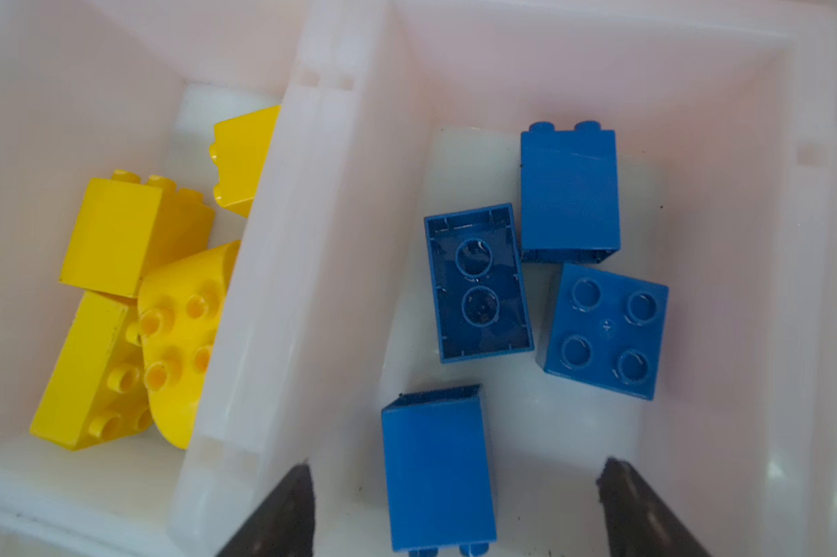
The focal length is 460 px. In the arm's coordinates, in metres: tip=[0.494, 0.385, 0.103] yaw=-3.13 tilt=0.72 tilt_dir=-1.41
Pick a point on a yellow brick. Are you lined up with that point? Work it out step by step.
Yellow brick: pixel (142, 224)
Going straight down, the gripper lands at: (471, 445)
Error right in the picture ≈ -0.120 m
Error up in the picture ≈ 0.069 m
Picture right, in the arm's axes = (cos(yaw), sin(yaw)) = (cos(-3.13), sin(-3.13)) = (-1.000, -0.012)
Picture up, in the arm's axes = (-sin(yaw), cos(yaw)) = (0.012, -1.000)
Move = error right × picture right + error up × picture up = -0.120 × (-1.000, -0.012) + 0.069 × (0.012, -1.000) = (0.121, -0.068) m
Target = tip + move = (0.494, 0.385) + (0.121, -0.068) = (0.615, 0.317) m
Length of the move = √(0.121² + (-0.068)²) = 0.139 m
Lined up (within 0.02 m)? 0.139 ≥ 0.02, so no
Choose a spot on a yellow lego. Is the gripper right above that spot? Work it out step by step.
Yellow lego: pixel (241, 136)
Going straight down, the gripper lands at: (471, 445)
Error right in the picture ≈ -0.084 m
Error up in the picture ≈ 0.099 m
Picture right, in the arm's axes = (cos(yaw), sin(yaw)) = (cos(-3.13), sin(-3.13)) = (-1.000, -0.012)
Picture up, in the arm's axes = (-sin(yaw), cos(yaw)) = (0.012, -1.000)
Move = error right × picture right + error up × picture up = -0.084 × (-1.000, -0.012) + 0.099 × (0.012, -1.000) = (0.085, -0.098) m
Target = tip + move = (0.494, 0.385) + (0.085, -0.098) = (0.579, 0.287) m
Length of the move = √(0.085² + (-0.098)²) = 0.130 m
Lined up (within 0.02 m)? 0.130 ≥ 0.02, so no
